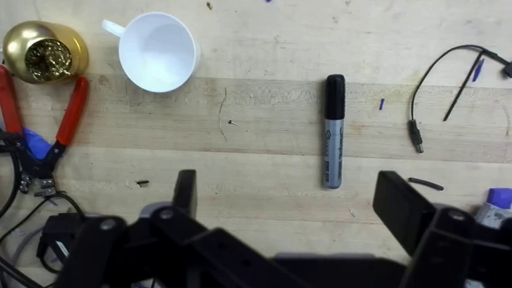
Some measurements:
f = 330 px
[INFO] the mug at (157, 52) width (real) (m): 0.071
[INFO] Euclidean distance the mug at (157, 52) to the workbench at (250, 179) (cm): 19.6
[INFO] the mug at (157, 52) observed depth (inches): 12.5
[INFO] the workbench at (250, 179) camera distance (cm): 42.5
